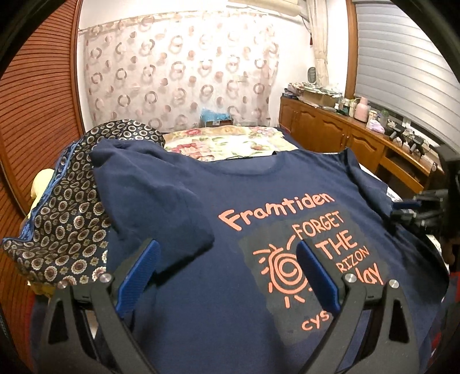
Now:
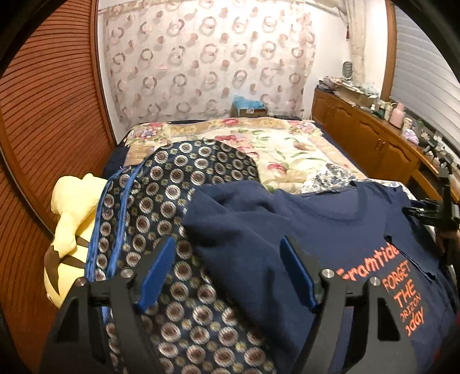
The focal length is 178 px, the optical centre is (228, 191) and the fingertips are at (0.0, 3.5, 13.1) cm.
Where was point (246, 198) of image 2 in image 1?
[136, 147]
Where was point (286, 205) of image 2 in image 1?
[190, 167]
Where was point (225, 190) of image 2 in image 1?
[124, 143]
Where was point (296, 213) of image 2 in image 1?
[199, 173]
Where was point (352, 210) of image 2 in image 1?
[265, 169]
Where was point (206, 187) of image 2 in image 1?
[111, 140]
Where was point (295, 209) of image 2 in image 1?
[199, 170]
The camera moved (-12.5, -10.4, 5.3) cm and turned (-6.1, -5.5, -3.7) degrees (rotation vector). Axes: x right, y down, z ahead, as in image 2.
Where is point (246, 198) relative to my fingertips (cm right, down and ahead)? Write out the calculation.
Same point in image 1: (136, 147)
Lens distortion: too large to triangulate
Depth by eye ≈ 17.9 cm
Right of the camera = (x − centre x) × depth ÷ focal length = (246 − 228) × 17.9 ÷ 178 = 1.8 cm
Down from the camera = (y − centre y) × depth ÷ focal length = (198 − 191) × 17.9 ÷ 178 = 0.7 cm
Offset = (right, down, depth) − fingertips = (1.8, 0.7, 17.9) − (0.0, 3.5, 13.1) = (1.8, -2.8, 4.8) cm
Between the fingers? no
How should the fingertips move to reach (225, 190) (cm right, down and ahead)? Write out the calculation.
Same point in image 1: (124, 143)
Lens distortion: too large to triangulate
Depth by eye ≈ 17.4 cm
Right of the camera = (x − centre x) × depth ÷ focal length = (225 − 228) × 17.4 ÷ 178 = -0.3 cm
Down from the camera = (y − centre y) × depth ÷ focal length = (190 − 191) × 17.4 ÷ 178 = -0.1 cm
Offset = (right, down, depth) − fingertips = (-0.3, -0.1, 17.4) − (0.0, 3.5, 13.1) = (-0.3, -3.6, 4.3) cm
Between the fingers? no
